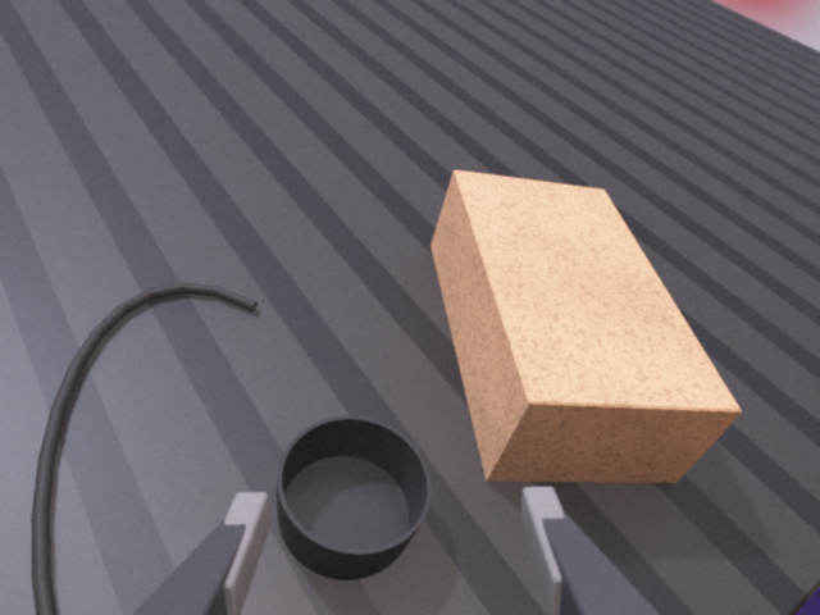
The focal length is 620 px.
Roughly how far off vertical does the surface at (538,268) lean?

approx. 90 degrees

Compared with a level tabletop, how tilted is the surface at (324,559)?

approx. 86 degrees

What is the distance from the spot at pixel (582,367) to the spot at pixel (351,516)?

approx. 104mm

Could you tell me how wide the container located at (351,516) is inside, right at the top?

approx. 51mm

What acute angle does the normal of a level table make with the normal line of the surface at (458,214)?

approx. 90 degrees

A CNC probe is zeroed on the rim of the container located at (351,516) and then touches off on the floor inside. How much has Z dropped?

approx. 22mm

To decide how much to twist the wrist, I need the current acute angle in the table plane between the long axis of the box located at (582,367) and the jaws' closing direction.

approx. 84 degrees

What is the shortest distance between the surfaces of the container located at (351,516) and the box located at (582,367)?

approx. 33mm

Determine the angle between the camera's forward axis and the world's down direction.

approx. 49 degrees

